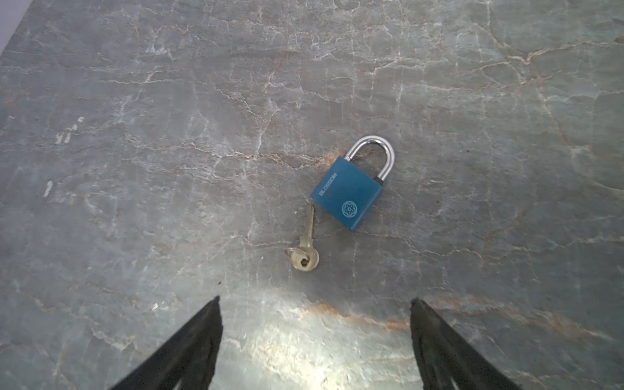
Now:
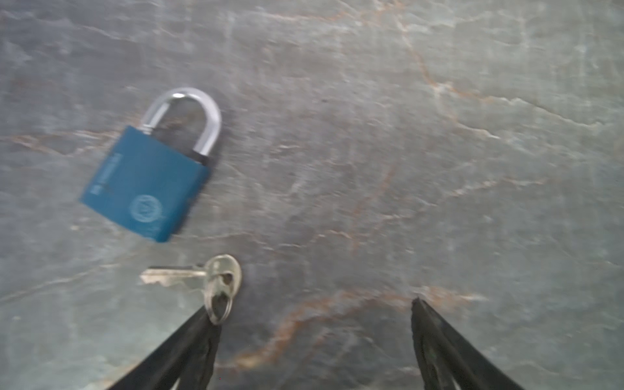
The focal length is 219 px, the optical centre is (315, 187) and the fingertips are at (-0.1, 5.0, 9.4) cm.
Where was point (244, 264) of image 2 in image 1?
[397, 258]
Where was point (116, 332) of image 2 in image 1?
[313, 281]
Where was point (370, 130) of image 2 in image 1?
[506, 177]
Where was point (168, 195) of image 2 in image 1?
[361, 203]
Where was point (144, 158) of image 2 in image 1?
[349, 177]
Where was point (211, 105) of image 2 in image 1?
[389, 148]
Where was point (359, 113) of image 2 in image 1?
[497, 163]
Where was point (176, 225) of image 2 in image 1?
[359, 222]
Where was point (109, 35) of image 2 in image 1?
[323, 97]
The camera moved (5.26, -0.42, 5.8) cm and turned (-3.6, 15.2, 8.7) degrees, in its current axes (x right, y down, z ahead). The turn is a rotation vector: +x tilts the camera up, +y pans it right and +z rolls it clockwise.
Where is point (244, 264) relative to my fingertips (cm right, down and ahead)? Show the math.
Same point in image 1: (397, 258)
Lens distortion: small
Without the rotation = (397, 258) rotated by (3.6, -15.2, -8.7) degrees = (343, 231)
Parallax in x = 343 - 244 = 99 px
Pixels from centre = 343 - 315 = 28 px
Depth = (focal length × move right - pixels from centre × move ahead) / parallax = (219 × 5.26 - 28 × 5.8) / 99 = (1151.94 - 162.4) / 99 = 989.54 / 99 = 10.0 cm
Right of the camera ≈ -3.3 cm
Down from the camera ≈ 3.3 cm
From the fingertips = (right, down, depth) - fingertips = (-3.3, 3.3, 10.0) - (-0.1, 5.0, 9.4) = (-3.2, -1.7, 0.6) cm
Would the fingertips close on that exact spot? maybe
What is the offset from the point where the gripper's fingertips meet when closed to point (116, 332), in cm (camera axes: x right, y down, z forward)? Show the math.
Same point in image 1: (313, 281)
Lens distortion: small
Without the rotation = (313, 281) rotated by (3.6, -15.2, -8.7) degrees = (268, 271)
Parallax in x = 268 - 116 = 152 px
Pixels from centre = 268 - 315 = -47 px
Depth = (focal length × move right - pixels from centre × move ahead) / parallax = (219 × 5.26 - (-47) × 5.8) / 152 = (1151.94 - (-272.6)) / 152 = 1424.54 / 152 = 9.4 cm
Right of the camera ≈ -8.6 cm
Down from the camera ≈ 5.8 cm
From the fingertips = (right, down, depth) - fingertips = (-8.6, 5.8, 9.4) - (-0.1, 5.0, 9.4) = (-8.5, 0.8, 0.0) cm
Would the fingertips close on that exact spot? no
